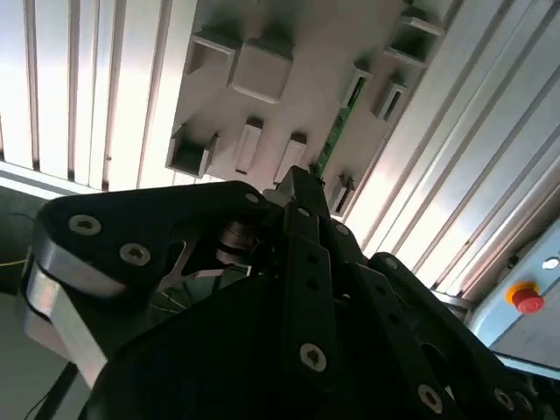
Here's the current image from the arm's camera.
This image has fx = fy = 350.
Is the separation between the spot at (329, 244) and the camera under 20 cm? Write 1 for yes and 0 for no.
1
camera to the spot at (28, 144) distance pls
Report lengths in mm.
Around 383 mm.
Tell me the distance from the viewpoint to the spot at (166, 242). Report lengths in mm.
Roughly 83 mm.
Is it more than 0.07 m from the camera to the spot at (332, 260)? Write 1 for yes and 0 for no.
1
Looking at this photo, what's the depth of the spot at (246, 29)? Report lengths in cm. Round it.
It's 31 cm away.
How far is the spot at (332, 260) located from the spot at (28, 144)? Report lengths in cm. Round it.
Looks like 41 cm.
